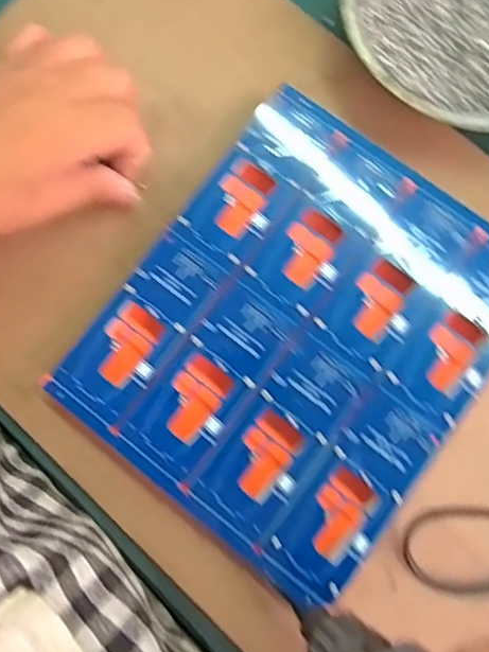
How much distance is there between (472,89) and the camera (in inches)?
11.44

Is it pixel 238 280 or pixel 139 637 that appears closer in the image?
pixel 139 637

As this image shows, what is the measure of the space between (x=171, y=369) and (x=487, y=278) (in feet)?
0.509

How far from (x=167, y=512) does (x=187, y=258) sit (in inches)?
4.83

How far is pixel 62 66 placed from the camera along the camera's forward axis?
25.3 cm

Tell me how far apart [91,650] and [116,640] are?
0.033ft

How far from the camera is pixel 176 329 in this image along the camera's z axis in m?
0.279

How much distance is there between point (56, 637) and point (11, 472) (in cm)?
10.3

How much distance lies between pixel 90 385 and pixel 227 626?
0.129 metres

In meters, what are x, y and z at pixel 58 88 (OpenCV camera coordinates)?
(-0.083, -0.107, 0.250)

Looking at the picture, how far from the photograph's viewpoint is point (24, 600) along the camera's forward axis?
7.89 inches

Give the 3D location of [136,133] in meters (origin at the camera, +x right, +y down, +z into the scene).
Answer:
(-0.050, -0.089, 0.262)

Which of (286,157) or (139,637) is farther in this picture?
(286,157)

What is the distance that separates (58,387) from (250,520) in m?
0.106

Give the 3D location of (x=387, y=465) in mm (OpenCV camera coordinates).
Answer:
(64, 62, 277)

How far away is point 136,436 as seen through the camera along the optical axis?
27.6 cm

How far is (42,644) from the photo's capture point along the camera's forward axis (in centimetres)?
19.5

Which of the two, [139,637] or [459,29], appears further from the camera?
[459,29]

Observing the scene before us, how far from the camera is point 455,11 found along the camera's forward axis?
29.4cm

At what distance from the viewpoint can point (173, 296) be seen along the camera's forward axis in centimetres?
28.0

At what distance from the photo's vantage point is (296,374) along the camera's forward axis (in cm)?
27.9
